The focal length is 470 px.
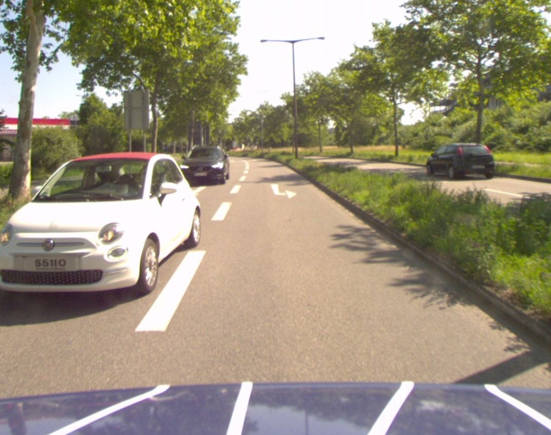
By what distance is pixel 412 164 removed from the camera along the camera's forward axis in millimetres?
32067

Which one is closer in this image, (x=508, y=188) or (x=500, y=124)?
(x=508, y=188)

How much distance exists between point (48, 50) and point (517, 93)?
24831 mm

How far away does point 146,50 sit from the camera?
2224 centimetres

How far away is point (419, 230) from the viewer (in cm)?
761

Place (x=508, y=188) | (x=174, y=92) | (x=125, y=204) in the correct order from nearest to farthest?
(x=125, y=204) < (x=508, y=188) < (x=174, y=92)

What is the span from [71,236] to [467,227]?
5311mm

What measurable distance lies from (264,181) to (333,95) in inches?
1471

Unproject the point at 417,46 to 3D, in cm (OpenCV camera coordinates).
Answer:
(797, -969, 2631)

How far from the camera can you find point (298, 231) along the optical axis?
911cm

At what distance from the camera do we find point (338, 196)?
1356 centimetres

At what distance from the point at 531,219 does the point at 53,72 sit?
14790 mm

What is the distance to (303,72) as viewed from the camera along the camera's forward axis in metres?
71.9

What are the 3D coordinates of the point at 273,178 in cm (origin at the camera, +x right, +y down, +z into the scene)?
(-16, -200, 2339)

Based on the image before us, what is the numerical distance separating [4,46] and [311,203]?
10.7m

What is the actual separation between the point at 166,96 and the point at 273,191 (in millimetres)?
26894

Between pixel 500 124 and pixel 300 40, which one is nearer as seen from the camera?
pixel 300 40

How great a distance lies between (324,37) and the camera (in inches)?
1457

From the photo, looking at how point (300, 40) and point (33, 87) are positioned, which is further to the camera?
point (300, 40)

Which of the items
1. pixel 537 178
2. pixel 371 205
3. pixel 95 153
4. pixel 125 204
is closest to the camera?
pixel 125 204

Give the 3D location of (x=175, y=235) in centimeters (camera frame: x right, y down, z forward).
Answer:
(-132, 21, 615)

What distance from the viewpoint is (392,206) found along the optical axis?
32.5 ft

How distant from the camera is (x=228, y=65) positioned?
38.3 m
